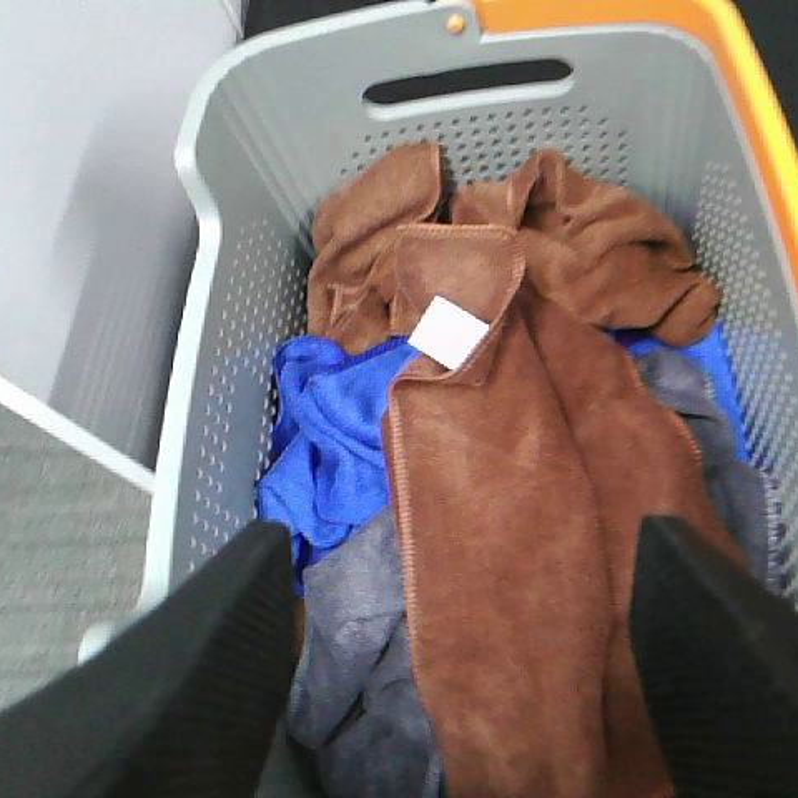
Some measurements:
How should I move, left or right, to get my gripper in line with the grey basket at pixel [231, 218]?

left

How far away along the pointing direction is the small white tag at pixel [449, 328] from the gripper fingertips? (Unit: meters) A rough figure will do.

0.26 meters

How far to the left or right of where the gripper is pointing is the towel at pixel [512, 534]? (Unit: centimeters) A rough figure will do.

right: 3 centimeters

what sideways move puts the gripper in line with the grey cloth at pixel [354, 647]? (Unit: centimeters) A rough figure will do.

left: 4 centimeters

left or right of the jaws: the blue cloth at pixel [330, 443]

left

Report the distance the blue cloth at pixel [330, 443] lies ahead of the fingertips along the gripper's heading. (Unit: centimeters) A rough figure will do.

28 centimeters

